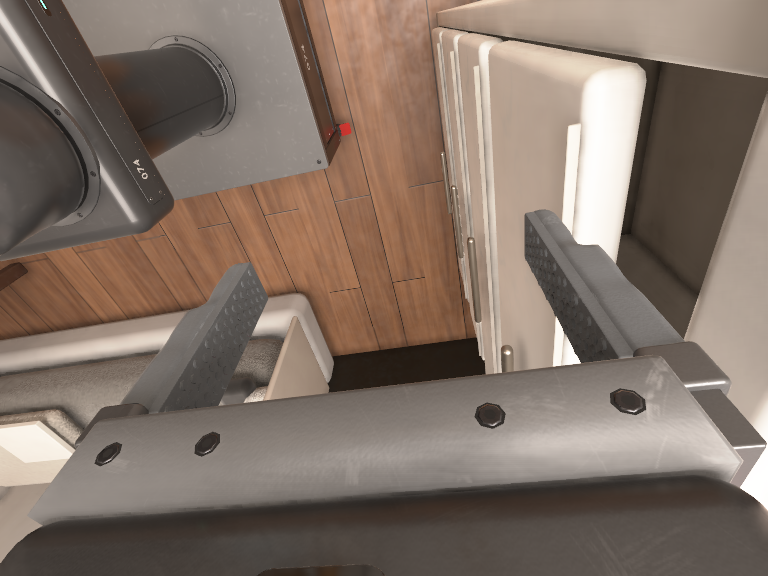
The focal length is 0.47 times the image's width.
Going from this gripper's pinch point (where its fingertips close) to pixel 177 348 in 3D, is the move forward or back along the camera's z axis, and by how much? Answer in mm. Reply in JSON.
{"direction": "back", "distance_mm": 38}

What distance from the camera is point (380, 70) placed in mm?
1055

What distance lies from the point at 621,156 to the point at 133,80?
66.8 centimetres

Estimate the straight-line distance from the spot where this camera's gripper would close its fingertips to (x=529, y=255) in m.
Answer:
0.056

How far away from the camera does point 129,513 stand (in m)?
0.062

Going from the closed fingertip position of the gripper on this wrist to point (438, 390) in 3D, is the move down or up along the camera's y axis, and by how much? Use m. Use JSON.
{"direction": "down", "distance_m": 0.030}

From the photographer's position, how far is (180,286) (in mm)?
1523

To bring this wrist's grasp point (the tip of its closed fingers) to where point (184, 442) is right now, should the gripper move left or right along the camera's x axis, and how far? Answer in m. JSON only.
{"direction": "left", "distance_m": 0.038}

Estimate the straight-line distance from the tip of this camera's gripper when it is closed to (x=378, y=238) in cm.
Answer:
122.5

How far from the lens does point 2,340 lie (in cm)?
169.1

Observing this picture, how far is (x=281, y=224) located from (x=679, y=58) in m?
1.308

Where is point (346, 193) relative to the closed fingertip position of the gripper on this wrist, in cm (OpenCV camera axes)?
(-12.8, -30.9, 111.6)

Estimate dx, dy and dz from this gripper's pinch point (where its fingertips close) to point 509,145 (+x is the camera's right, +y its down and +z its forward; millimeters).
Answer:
(106, -109, 163)

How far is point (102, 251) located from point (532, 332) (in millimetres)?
1648

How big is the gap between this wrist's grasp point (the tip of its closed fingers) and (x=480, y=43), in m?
0.348

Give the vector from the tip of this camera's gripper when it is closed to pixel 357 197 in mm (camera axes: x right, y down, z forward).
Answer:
(-91, -297, 1123)

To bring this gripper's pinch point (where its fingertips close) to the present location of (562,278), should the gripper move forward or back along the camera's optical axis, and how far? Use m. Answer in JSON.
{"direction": "back", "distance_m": 0.048}

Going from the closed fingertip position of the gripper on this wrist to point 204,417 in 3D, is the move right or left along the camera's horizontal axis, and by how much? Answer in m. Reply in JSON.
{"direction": "left", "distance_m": 0.036}

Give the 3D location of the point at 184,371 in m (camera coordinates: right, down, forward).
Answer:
(-0.058, 0.024, 0.108)

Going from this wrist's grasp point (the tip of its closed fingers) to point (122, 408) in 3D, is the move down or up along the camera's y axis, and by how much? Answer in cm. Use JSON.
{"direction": "down", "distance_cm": 4.2}
